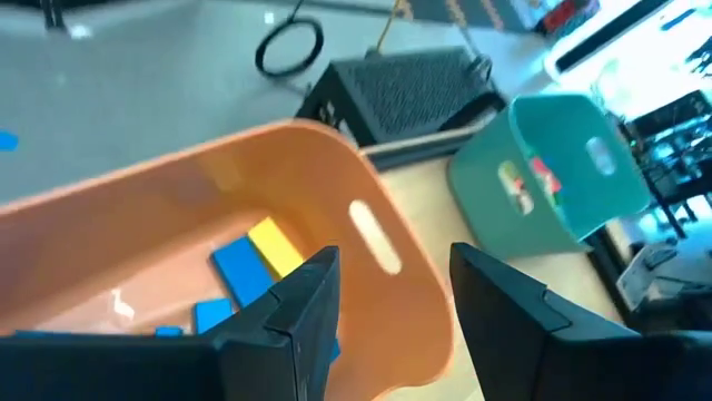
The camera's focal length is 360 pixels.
If you cut the photo in half but wanted to keep the part of the orange bin @ 109,241, which half would you keep, left or right?
A. right B. left
-> B.
Suppose the picture is shown in a mirror. Does the orange bin @ 109,241 then appear on the right?
A. yes B. no
-> A.
